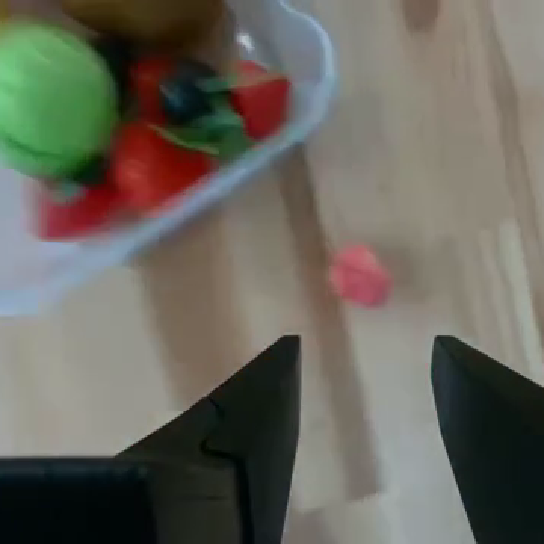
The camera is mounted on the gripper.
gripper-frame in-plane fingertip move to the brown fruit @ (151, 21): left by 0.075 metres; up by 0.082 metres
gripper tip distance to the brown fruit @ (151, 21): 0.149 metres
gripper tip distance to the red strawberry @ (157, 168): 0.124 metres
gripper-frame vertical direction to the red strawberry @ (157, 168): up
